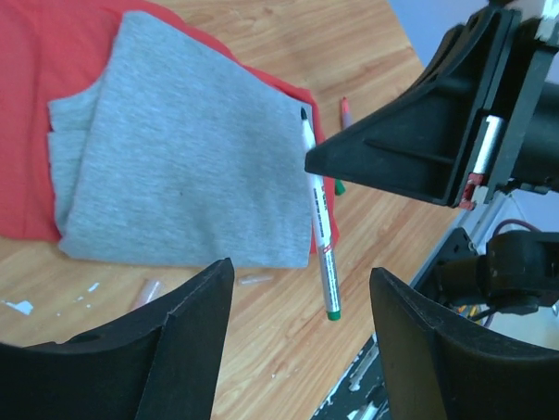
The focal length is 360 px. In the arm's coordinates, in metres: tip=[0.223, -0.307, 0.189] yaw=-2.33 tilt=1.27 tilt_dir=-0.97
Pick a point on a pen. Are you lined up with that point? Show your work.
Pen: pixel (321, 222)
Spot straight below the gripper: (175, 306)
Gap right in the image ≈ 0.045 m
Gap up in the image ≈ 0.044 m
Image right, in the arm's axes = (cos(yaw), sin(yaw)) = (cos(-2.33), sin(-2.33)) = (-0.688, -0.725)
Image up, in the arm's axes = (-sin(yaw), cos(yaw)) = (0.725, -0.688)
Move = gap right * image right + gap up * image up = 0.045 * (-0.688, -0.725) + 0.044 * (0.725, -0.688) = (0.001, -0.063) m
Target = tip + move = (0.223, -0.307) + (0.001, -0.063) = (0.224, -0.370) m
Length of the move = sqrt(0.001^2 + (-0.063)^2) = 0.063 m
Lined up (within 0.02 m)? 0.063 >= 0.02, so no
